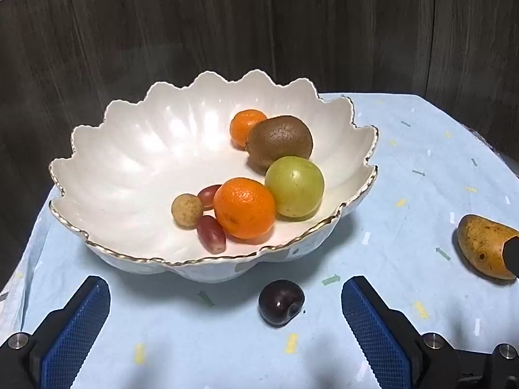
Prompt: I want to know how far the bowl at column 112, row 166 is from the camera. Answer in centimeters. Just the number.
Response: 29.6

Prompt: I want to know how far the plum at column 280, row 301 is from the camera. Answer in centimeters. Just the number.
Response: 17.3

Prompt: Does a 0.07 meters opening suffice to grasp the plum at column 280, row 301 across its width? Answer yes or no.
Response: yes

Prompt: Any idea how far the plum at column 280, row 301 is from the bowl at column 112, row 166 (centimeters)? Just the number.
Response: 21.7

